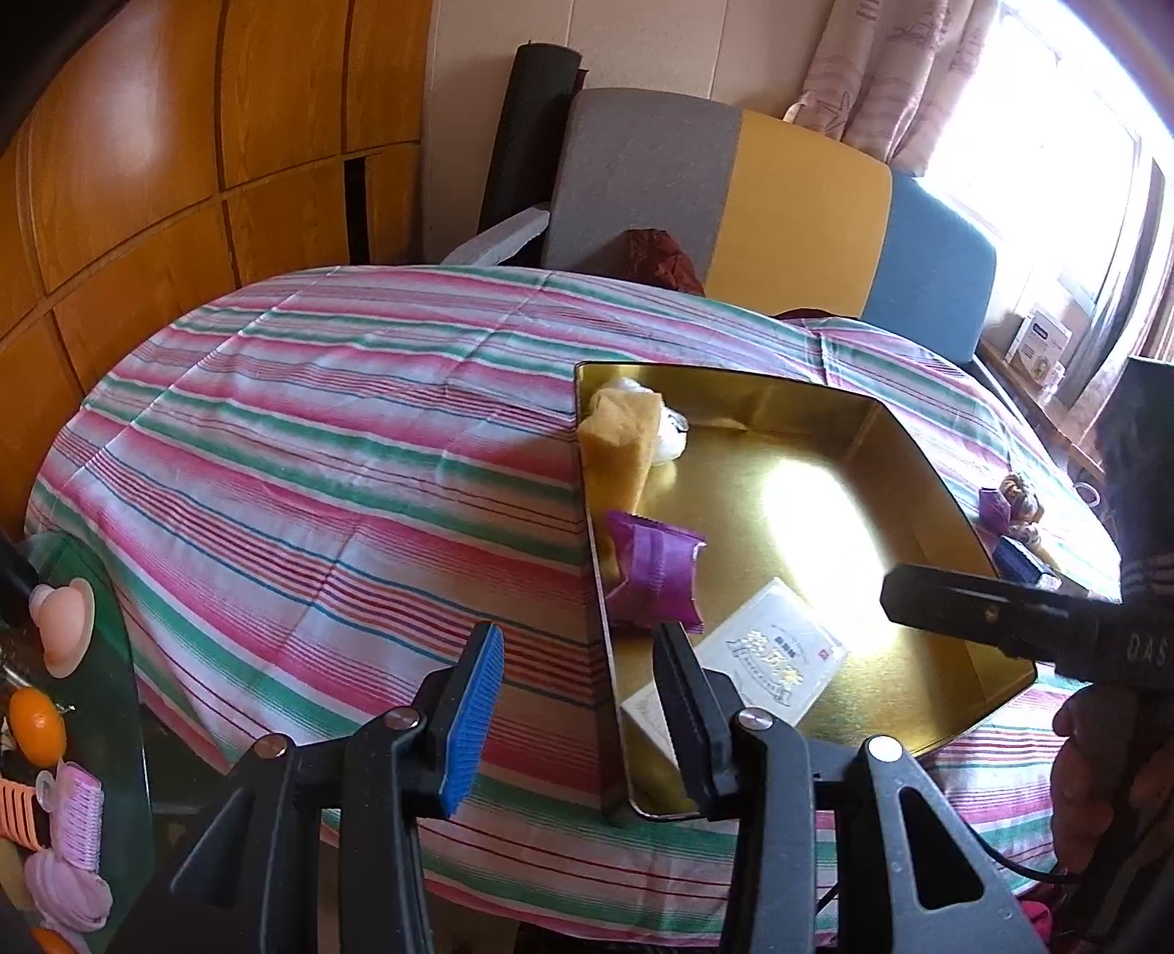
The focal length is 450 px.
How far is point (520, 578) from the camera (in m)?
0.24
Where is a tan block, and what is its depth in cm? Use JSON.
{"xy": [624, 434], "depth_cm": 21.2}
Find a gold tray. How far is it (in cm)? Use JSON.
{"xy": [925, 472], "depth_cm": 27.2}
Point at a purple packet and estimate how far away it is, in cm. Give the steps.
Pixel: (652, 579)
Opposite edges: (653, 627), (656, 520)
Apparent span = sqrt((656 - 653)^2 + (627 - 520)^2) = 107 px
Real span: about 5.3 cm
Distance from the camera = focal length * real span / apparent span = 450 * 5.3 / 107 = 22.3 cm
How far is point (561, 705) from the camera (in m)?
0.19
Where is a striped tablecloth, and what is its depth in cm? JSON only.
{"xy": [330, 456], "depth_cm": 28.3}
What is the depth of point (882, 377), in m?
0.46
